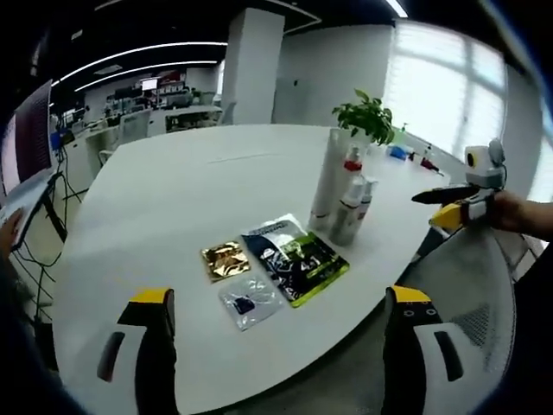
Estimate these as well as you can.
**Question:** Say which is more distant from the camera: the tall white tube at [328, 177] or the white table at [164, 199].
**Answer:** the white table

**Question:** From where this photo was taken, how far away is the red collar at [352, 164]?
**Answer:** 29.3 cm

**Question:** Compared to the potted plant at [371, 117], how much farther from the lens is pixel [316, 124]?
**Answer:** 208.2 cm

